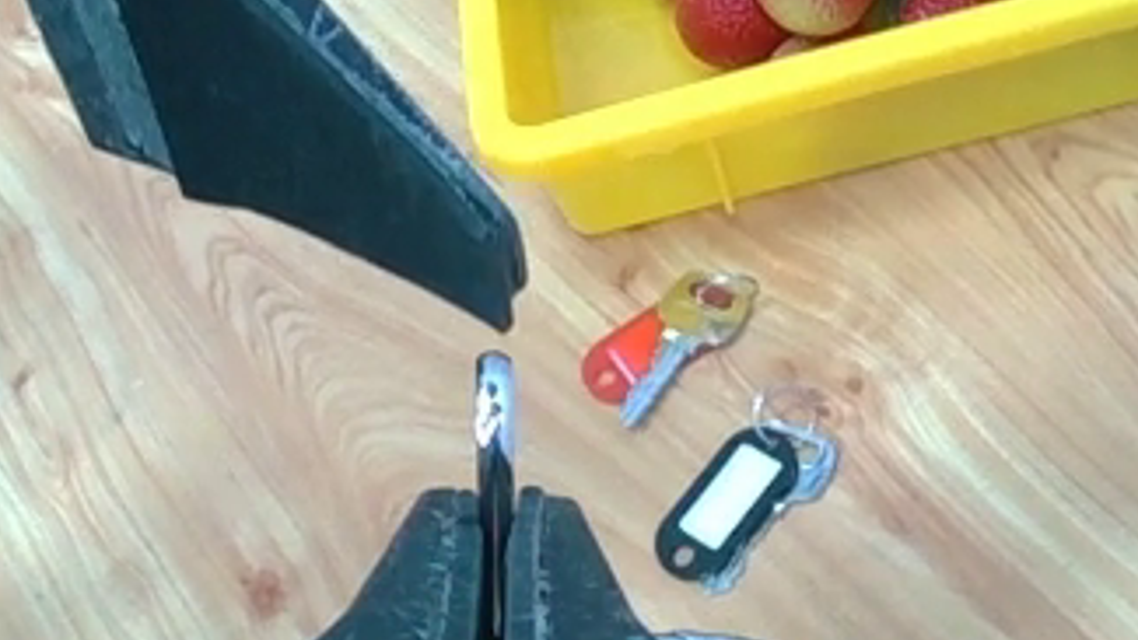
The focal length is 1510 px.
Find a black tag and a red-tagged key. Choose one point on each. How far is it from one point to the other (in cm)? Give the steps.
Black tag: at (730, 505), depth ≈ 40.3 cm
Red-tagged key: at (614, 365), depth ≈ 43.7 cm
Difference in the image plane ≈ 4.7 cm
Depth difference = 43.7 - 40.3 = 3.4 cm
Total distance = √(difference in the image plane² + depth difference²) = √(4.7² + 3.4²) = 5.8 cm
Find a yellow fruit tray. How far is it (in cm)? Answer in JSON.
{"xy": [656, 138], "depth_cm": 40.3}
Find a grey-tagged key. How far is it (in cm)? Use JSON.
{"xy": [709, 302], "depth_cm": 43.9}
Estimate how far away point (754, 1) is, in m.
0.43
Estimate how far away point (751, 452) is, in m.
0.41
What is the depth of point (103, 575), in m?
0.46
